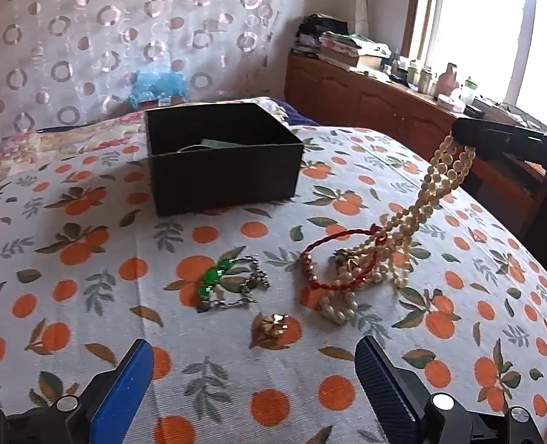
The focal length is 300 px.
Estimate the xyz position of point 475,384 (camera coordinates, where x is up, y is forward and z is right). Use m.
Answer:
(-0.103, 0.147, 0.140)

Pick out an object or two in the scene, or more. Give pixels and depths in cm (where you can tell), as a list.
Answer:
- small gold brooch (274, 323): 16.7 cm
- cream pearl necklace (437, 189)
- black box (227, 165): 23.2 cm
- red bracelet (329, 248)
- orange-print bedspread (61, 321): 14.7 cm
- cluttered wooden cabinet (378, 91): 148.7 cm

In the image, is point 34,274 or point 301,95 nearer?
point 34,274

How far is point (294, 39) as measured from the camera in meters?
2.014

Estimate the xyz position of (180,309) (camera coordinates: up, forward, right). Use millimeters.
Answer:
(-52, 171, -56)

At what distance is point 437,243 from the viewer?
265 millimetres

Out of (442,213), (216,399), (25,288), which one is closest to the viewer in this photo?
(216,399)

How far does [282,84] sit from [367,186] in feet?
7.039

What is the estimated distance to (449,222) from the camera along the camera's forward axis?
302 mm

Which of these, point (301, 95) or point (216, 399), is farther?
point (301, 95)

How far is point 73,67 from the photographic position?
55.40 inches

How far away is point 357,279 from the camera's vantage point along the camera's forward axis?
0.654 feet

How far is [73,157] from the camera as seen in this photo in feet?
1.033

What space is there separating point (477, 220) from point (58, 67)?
6.981ft

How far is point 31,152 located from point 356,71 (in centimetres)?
171.5

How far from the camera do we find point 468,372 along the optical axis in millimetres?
155

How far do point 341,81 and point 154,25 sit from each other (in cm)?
124.8

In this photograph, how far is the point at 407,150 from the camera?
460 mm
